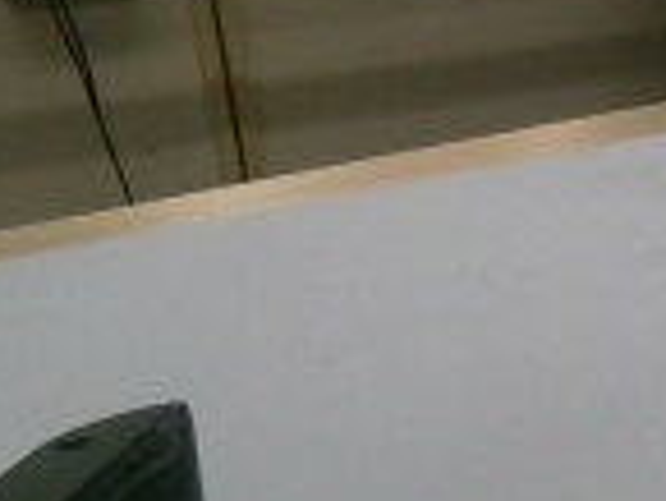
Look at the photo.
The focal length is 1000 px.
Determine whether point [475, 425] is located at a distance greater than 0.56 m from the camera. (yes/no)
No.

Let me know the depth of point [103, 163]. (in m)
1.56

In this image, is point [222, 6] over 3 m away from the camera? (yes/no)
No.

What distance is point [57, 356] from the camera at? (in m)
0.37

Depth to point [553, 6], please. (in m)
1.71

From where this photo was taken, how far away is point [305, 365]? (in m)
0.34

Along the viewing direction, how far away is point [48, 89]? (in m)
1.50

